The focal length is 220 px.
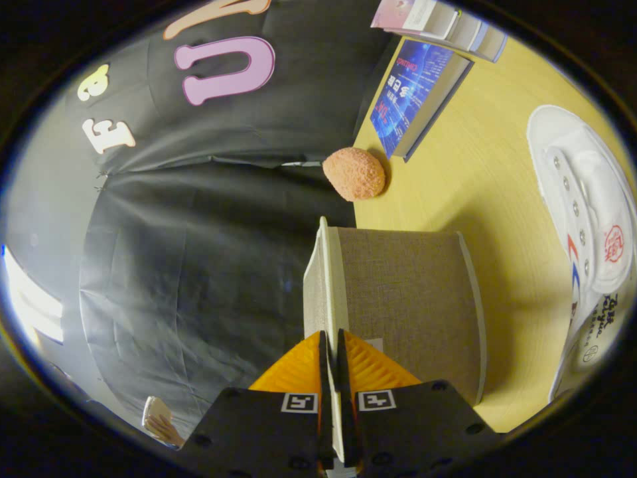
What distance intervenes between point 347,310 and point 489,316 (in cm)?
15.7

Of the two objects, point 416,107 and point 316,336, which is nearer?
point 316,336

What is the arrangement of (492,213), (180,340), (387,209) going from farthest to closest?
(180,340), (387,209), (492,213)

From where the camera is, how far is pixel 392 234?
7.41 inches

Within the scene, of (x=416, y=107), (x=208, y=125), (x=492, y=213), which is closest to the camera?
(x=492, y=213)

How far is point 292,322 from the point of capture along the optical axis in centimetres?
60.7

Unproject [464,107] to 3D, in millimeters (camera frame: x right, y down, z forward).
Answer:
(185, -200, 182)

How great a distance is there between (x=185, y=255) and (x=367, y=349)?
0.732 metres

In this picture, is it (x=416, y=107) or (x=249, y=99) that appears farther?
(x=249, y=99)

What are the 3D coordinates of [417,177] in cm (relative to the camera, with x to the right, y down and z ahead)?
(16.0, -11.8, 31.9)

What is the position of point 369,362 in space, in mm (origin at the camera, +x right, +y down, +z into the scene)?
(26, 73, 93)

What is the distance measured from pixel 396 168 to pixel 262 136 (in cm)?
53.4

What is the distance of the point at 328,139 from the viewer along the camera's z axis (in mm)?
704

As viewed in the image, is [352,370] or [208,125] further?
[208,125]

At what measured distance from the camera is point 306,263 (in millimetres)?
668

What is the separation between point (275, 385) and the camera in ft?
0.242

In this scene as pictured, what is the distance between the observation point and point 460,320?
0.157 meters

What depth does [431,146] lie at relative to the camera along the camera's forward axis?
0.271m

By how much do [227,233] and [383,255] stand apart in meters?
0.625

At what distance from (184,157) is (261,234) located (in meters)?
0.537

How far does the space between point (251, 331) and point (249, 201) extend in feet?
1.642

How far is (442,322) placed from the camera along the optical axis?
15.5cm

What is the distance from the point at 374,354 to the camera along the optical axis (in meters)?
0.102
